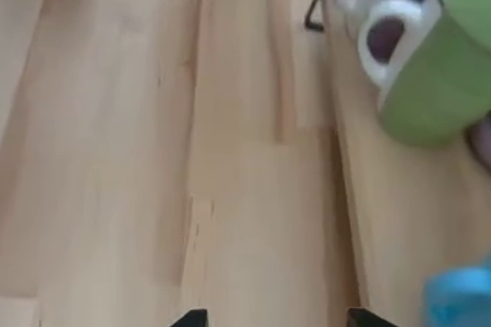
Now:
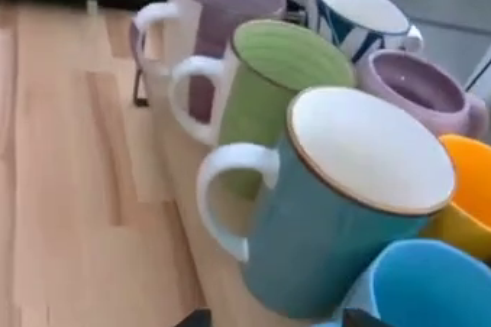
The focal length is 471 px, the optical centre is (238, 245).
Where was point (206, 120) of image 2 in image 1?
[386, 60]
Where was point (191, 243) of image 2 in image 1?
[346, 173]
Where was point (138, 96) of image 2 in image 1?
[312, 19]
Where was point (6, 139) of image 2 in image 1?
[191, 44]
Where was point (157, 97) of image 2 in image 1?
[334, 23]
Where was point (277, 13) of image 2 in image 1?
out of view
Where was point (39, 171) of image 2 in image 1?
[216, 79]
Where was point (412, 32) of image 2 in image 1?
out of view
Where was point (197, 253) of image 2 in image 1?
[350, 184]
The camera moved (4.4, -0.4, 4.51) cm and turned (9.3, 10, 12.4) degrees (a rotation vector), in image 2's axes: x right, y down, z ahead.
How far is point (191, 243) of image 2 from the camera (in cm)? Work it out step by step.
In image 1: (346, 173)
Lens distortion: small
Without the rotation = (346, 173) rotated by (-9.3, -10, -12.4) degrees = (252, 238)
Parallax in x = 252 - 191 = 61 px
Pixels from centre = 252 - 238 = 14 px
Depth = (focal length * move right - pixels from centre * move ahead) / parallax = (471 * 4.4 - 14 * 4.51) / 61 = (2072.4 - 63.14) / 61 = 2009.26 / 61 = 32.9 cm
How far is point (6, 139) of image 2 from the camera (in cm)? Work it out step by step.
In image 1: (191, 44)
Lens distortion: small
Without the rotation = (191, 44) rotated by (-9.3, -10, -12.4) degrees = (77, 146)
Parallax in x = 77 - 6 = 71 px
Pixels from centre = 77 - 238 = -161 px
Depth = (focal length * move right - pixels from centre * move ahead) / parallax = (471 * 4.4 - (-161) * 4.51) / 71 = (2072.4 - (-726.11)) / 71 = 2798.51 / 71 = 39.4 cm
